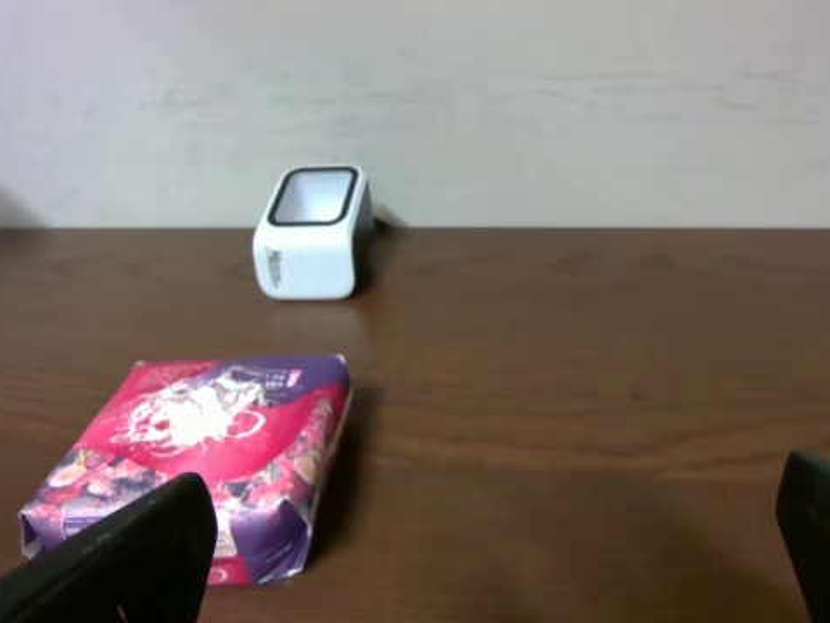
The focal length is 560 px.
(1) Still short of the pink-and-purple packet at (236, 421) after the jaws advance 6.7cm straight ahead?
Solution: yes
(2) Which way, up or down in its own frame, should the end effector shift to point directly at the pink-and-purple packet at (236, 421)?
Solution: down
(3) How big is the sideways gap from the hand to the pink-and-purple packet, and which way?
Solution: left: 12.5cm
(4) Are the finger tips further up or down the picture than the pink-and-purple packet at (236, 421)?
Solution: down
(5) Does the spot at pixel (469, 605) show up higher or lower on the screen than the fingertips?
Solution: lower
